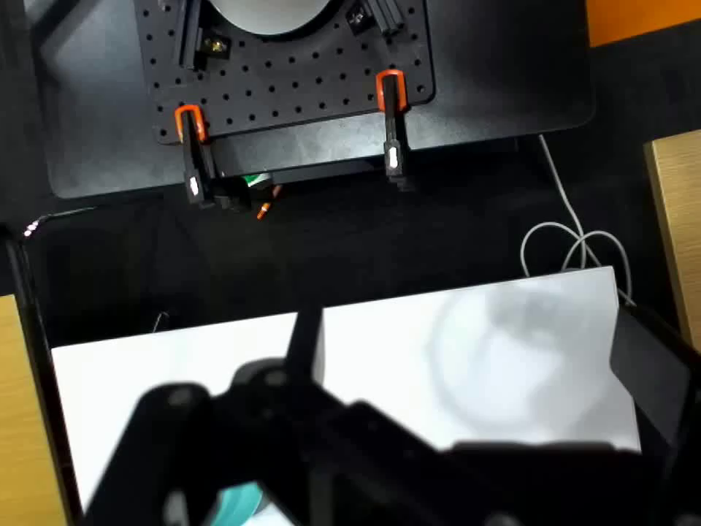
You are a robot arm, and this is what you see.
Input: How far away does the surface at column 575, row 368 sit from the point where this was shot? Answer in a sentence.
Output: The camera is separated from the surface at column 575, row 368 by 645mm.
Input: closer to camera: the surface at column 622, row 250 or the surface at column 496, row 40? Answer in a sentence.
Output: Depth-wise, of the surface at column 622, row 250 and the surface at column 496, row 40, the nearer is the surface at column 496, row 40.
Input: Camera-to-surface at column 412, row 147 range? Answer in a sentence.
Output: In camera coordinates, the surface at column 412, row 147 has a depth of 543mm.
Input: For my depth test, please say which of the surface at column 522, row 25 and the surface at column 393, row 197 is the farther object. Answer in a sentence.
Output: From the camera's viewpoint, the farther of the surface at column 522, row 25 and the surface at column 393, row 197 is the surface at column 393, row 197.
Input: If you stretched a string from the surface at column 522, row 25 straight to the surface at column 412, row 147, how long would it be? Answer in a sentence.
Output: Measured point to point, the surface at column 522, row 25 and the surface at column 412, row 147 are 157mm apart.
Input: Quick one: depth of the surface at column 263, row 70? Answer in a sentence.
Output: Judging by eye, the surface at column 263, row 70 is 556mm from the camera.
